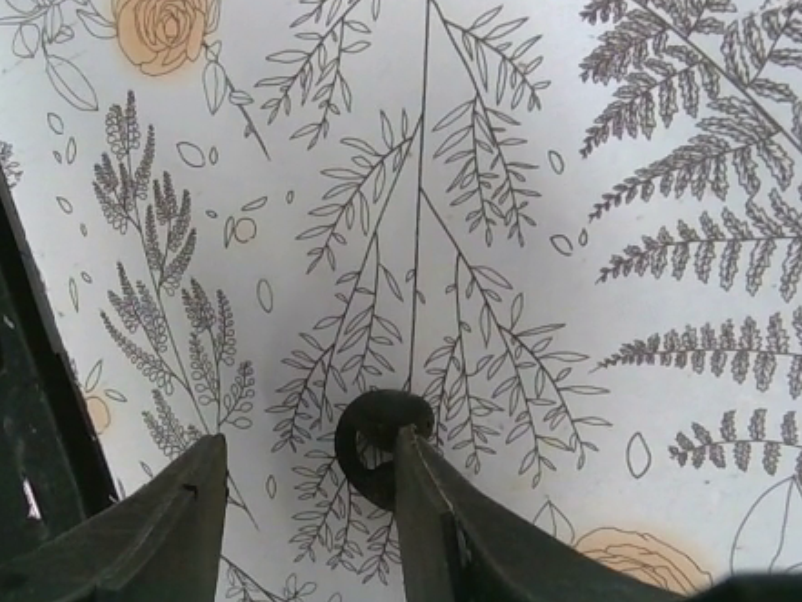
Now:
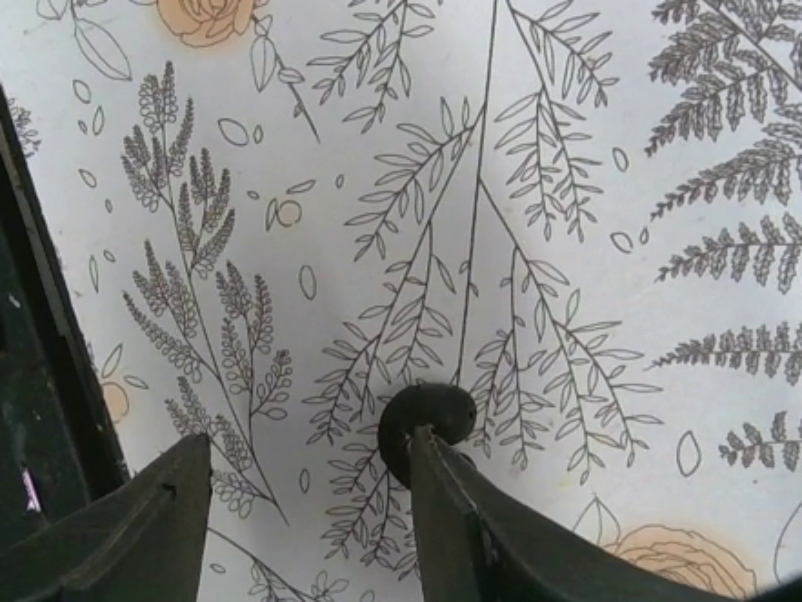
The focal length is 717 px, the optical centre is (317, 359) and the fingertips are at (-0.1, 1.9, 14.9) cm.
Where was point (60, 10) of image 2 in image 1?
[33, 48]
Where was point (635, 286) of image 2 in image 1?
[577, 288]
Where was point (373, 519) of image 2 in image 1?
[336, 523]
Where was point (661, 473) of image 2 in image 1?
[612, 475]
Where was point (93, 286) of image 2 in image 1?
[74, 306]
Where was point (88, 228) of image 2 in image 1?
[67, 251]
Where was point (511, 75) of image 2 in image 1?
[446, 84]
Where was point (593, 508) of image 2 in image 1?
[546, 511]
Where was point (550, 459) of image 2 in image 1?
[502, 463]
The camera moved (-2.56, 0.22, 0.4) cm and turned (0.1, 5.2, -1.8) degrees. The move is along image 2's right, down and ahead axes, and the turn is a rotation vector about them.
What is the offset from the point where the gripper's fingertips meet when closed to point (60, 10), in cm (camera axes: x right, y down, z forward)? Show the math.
Match in image 1: (33, 48)
Lens distortion: small
Corrected for the turn = (33, 48) rotated by (-0.1, -5.2, 1.8) degrees = (-35, 27)
Shift in x = -35 - 60 = -95 px
Pixels from centre = -35 - 317 = -352 px
Depth = (focal length * move right - pixels from centre * move ahead) / shift = (717 * (-2.56) - (-352) * 0.4) / (-95) = (-1835.52 - (-140.8)) / (-95) = -1694.72 / (-95) = 17.8 cm
Right of the camera = (x - centre x) * depth / focal length = (60 - 317) * 17.8 / 717 = -6.4 cm
Down from the camera = (y - centre y) * depth / focal length = (10 - 359) * 17.8 / 717 = -8.7 cm
Offset = (right, down, depth) - fingertips = (-6.4, -8.7, 17.8) - (-0.1, 1.9, 14.9) = (-6.3, -10.6, 2.9) cm
Between the fingers? no
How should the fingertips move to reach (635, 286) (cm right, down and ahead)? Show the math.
Match in image 1: (577, 288)
Lens distortion: small
Corrected for the turn = (577, 288) rotated by (-0.1, -5.2, 1.8) degrees = (507, 298)
Shift in x = 507 - 635 = -128 px
Pixels from centre = 507 - 317 = 190 px
Depth = (focal length * move right - pixels from centre * move ahead) / shift = (717 * (-2.56) - 190 * 0.4) / (-128) = (-1835.52 - 76) / (-128) = -1911.52 / (-128) = 14.9 cm
Right of the camera = (x - centre x) * depth / focal length = (635 - 317) * 14.9 / 717 = 6.6 cm
Down from the camera = (y - centre y) * depth / focal length = (286 - 359) * 14.9 / 717 = -1.5 cm
Offset = (right, down, depth) - fingertips = (6.6, -1.5, 14.9) - (-0.1, 1.9, 14.9) = (6.7, -3.4, 0.0) cm
Between the fingers? no
